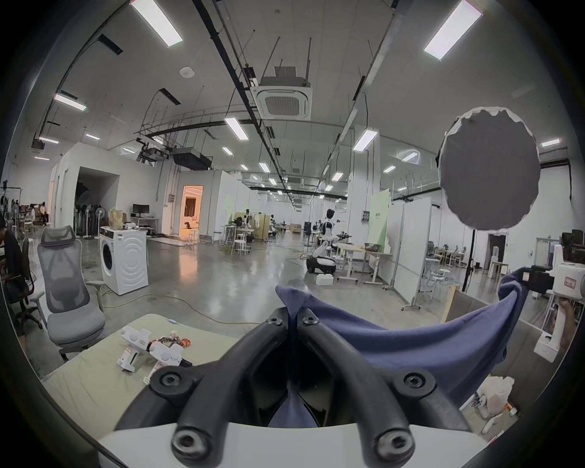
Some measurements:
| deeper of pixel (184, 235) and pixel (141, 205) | Pixel (184, 235). |
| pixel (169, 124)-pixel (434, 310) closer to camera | Pixel (434, 310). |
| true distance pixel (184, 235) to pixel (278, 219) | 4.07 meters. |
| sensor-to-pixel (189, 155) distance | 5.15 meters. |
